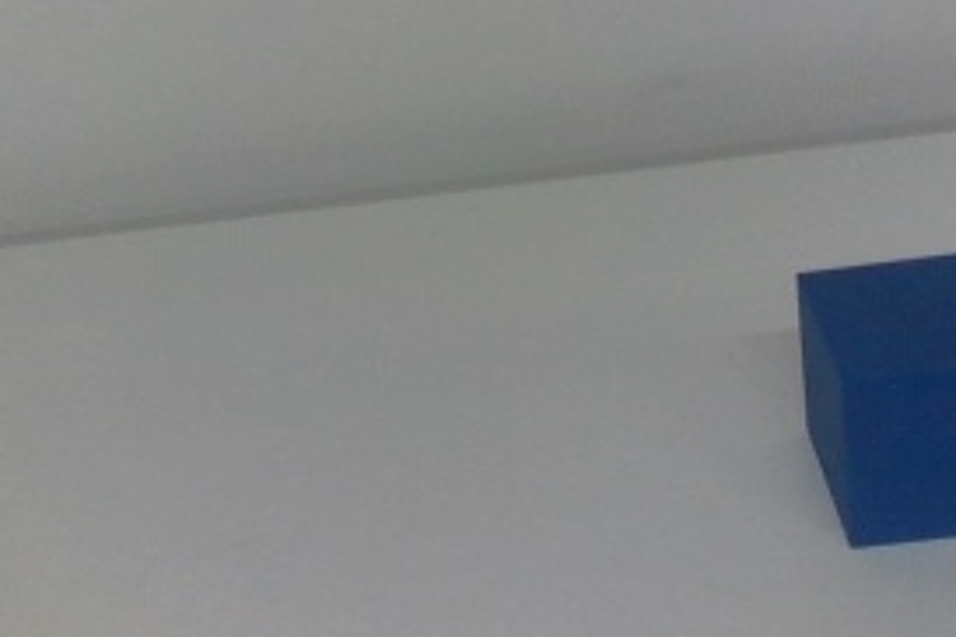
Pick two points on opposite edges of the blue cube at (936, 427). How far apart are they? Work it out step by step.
Actual span ≈ 6.6 cm
Edge pixels: (919, 261), (948, 533)
Apparent span = √((948 − 919)² + (533 − 261)²) = 274 px
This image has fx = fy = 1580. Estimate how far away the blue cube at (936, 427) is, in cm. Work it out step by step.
Distance from the camera = focal length × actual span / apparent span = 1580 × 6.6 / 274 = 38.1 cm
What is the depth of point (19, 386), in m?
0.519
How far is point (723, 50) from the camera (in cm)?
62.3
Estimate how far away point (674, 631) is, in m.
0.374
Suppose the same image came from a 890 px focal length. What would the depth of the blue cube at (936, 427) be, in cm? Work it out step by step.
Distance from the camera = focal length × actual span / apparent span = 890 × 6.6 / 274 = 21.4 cm
